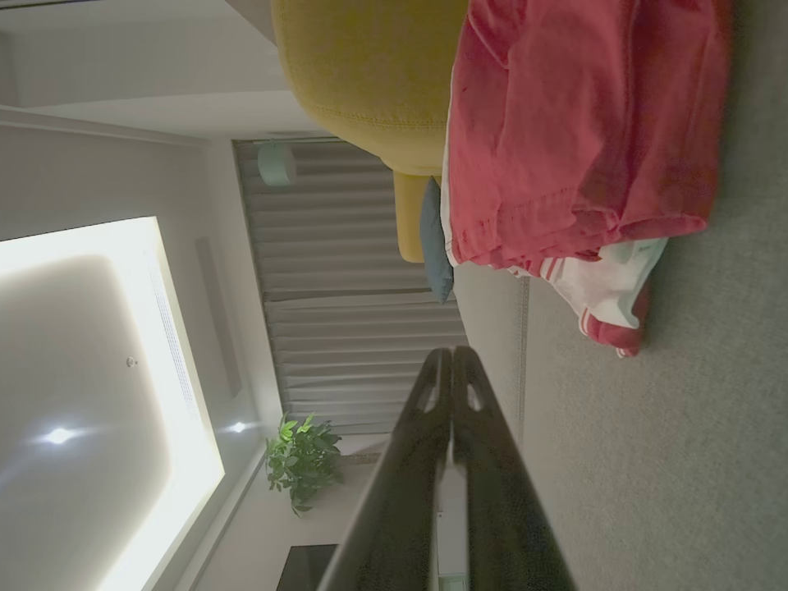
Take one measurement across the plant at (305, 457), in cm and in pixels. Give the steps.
Actual size ~ 70.2 cm
Opposite edges: (270, 488), (333, 434)
Size in pixels = sqrt((333 - 270)**2 + (488 - 434)**2) = 83 px
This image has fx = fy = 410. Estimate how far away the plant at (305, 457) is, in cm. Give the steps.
Distance from the camera = focal length * actual size / size in pixels = 410 * 70.2 / 83 = 346.8 cm
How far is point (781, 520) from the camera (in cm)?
13.3
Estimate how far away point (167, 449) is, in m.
2.808
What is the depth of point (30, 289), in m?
1.862
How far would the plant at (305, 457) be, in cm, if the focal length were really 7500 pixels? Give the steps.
Distance from the camera = focal length * actual size / size in pixels = 7500 * 70.2 / 83 = 6343.4 cm
